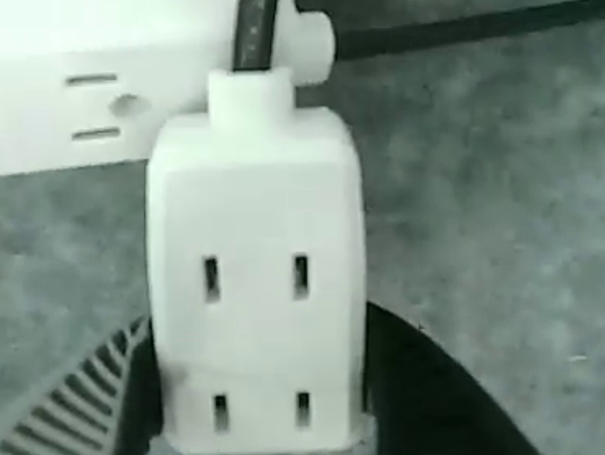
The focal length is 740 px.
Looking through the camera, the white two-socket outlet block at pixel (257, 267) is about 107 millimeters away.
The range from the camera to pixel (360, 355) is 115 millimeters.
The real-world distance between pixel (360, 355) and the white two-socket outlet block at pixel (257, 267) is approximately 22 millimeters.
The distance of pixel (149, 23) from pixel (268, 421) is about 63 millimeters.
